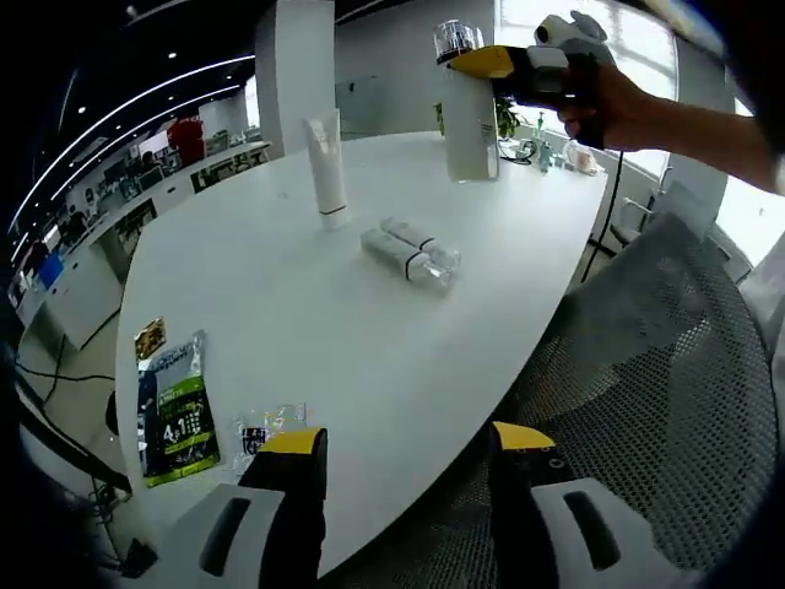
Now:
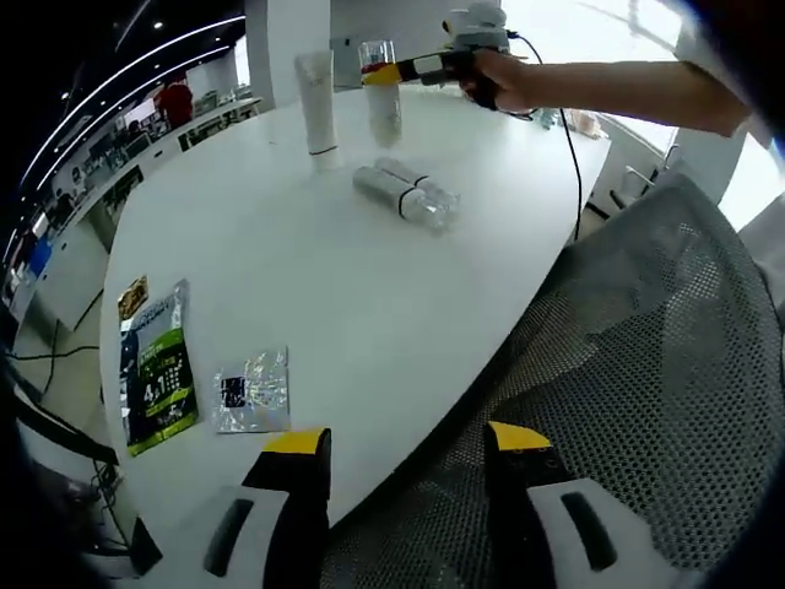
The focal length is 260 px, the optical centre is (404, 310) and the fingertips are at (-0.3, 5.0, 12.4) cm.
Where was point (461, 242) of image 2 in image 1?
[464, 301]
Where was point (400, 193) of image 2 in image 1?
[406, 257]
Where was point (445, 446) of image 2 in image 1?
[458, 485]
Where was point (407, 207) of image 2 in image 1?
[413, 272]
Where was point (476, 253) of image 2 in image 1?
[478, 312]
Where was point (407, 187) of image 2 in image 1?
[413, 251]
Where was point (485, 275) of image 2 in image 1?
[486, 333]
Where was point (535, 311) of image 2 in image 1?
[537, 360]
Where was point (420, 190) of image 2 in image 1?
[425, 254]
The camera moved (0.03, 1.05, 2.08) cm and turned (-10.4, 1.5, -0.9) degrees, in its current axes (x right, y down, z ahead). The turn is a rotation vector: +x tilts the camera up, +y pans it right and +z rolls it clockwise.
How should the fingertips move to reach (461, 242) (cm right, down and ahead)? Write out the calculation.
Same point in image 1: (464, 301)
Lens distortion: too large to triangulate
Depth ~ 24.2 cm
Right of the camera ~ 5.5 cm
Down from the camera ~ -6.6 cm
From the fingertips = (right, down, depth) - fingertips = (5.5, -6.6, 24.2) - (-0.3, 5.0, 12.4) = (5.8, -11.6, 11.8) cm
Between the fingers? no
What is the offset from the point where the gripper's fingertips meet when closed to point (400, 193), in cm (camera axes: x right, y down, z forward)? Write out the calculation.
Same point in image 1: (406, 257)
Lens distortion: too large to triangulate
Depth ~ 24.4 cm
Right of the camera ~ -0.4 cm
Down from the camera ~ -11.9 cm
From the fingertips = (right, down, depth) - fingertips = (-0.4, -11.9, 24.4) - (-0.3, 5.0, 12.4) = (-0.1, -16.9, 12.0) cm
Between the fingers? no
